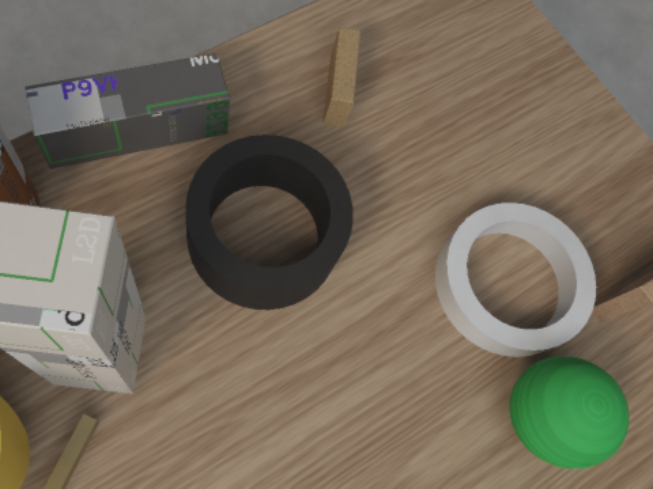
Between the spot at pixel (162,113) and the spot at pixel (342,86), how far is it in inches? 5.0 inches
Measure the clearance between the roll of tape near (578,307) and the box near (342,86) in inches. 4.3 inches
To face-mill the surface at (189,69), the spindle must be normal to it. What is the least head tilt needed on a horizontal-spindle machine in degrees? 90°
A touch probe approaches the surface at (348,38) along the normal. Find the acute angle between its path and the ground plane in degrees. 90°
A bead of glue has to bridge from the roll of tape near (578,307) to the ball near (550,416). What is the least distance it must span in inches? 0.3 inches
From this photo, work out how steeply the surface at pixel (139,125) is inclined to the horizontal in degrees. 90°
